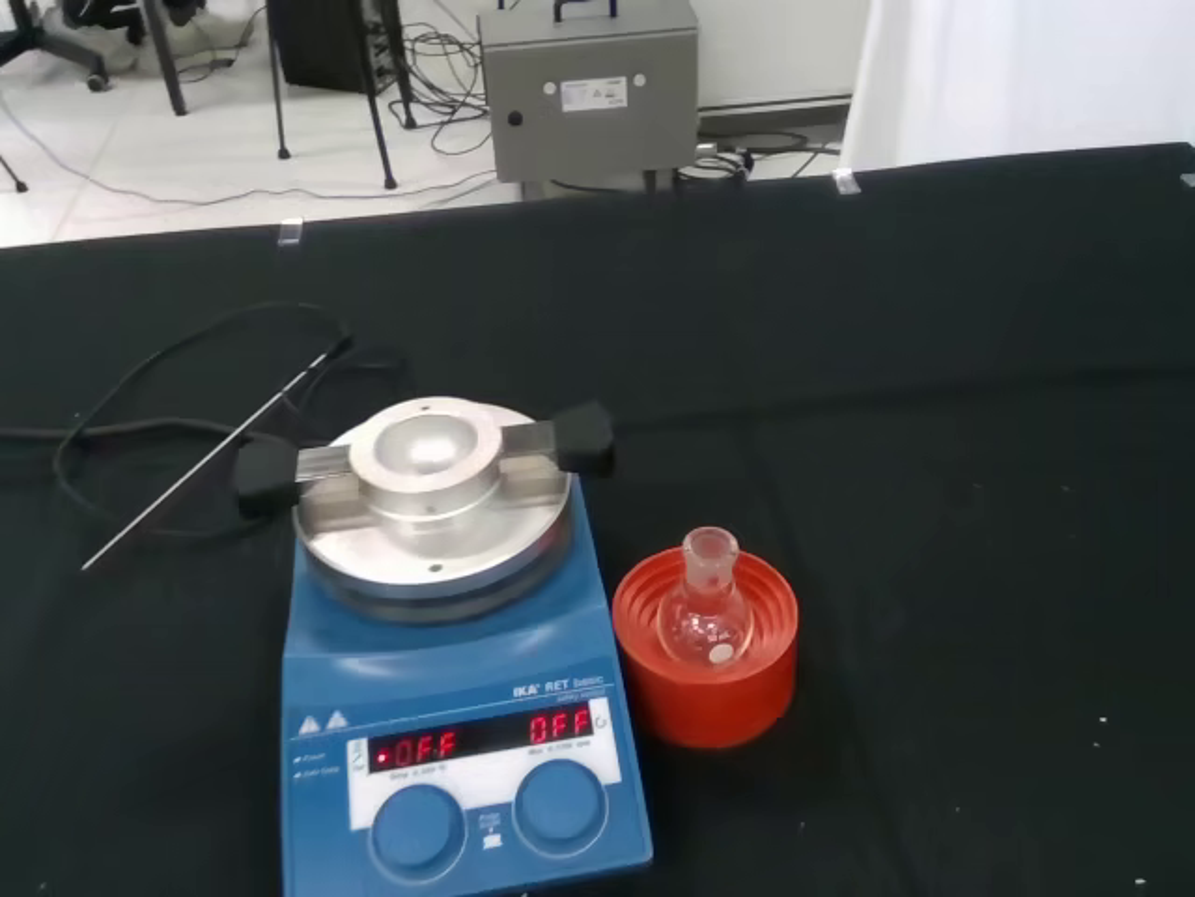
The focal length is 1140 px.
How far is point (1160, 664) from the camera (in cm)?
59.6
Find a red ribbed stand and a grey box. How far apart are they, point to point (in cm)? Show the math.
Red ribbed stand: at (695, 705), depth ~ 54.8 cm
Grey box: at (590, 94), depth ~ 228.1 cm
Gap across the image ~ 83.6 cm
Depth gap = 228.1 - 54.8 = 173.3 cm
Total distance = sqrt(gap across the image**2 + depth gap**2) = sqrt(83.6**2 + 173.3**2) = 192.4 cm
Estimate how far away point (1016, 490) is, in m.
0.704
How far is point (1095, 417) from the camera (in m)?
0.756
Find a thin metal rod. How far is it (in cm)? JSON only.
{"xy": [322, 359], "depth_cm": 84.6}
